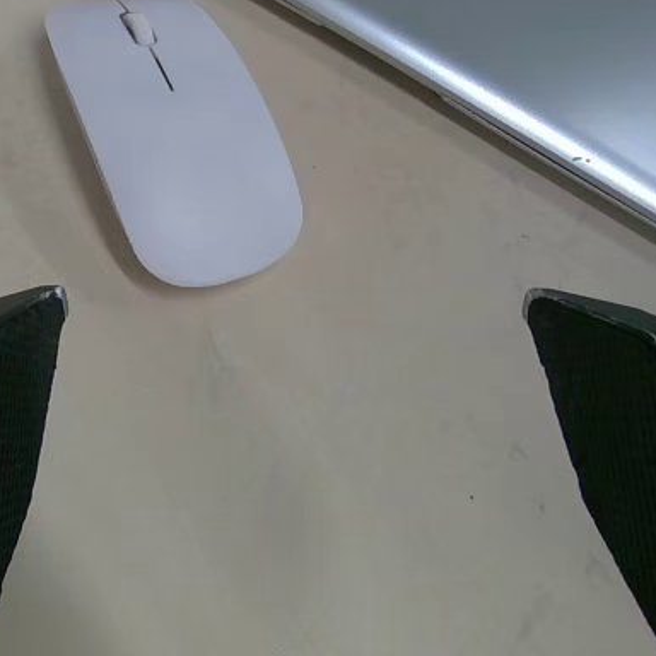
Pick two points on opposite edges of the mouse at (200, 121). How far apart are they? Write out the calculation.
Physical size ≈ 5.3 cm
Edges: (97, 163), (262, 97)
Size in pixels = √((262 − 97)² + (163 − 97)²) = 178 px
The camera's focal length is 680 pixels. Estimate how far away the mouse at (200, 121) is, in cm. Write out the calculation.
Distance from the camera = focal length × physical size / size in pixels = 680 × 5.3 / 178 = 20.2 cm
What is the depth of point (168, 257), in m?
0.173
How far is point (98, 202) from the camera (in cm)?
18.5
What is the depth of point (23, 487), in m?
0.082
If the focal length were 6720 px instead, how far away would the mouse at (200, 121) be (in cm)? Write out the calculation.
Distance from the camera = focal length × physical size / size in pixels = 6720 × 5.3 / 178 = 200.1 cm
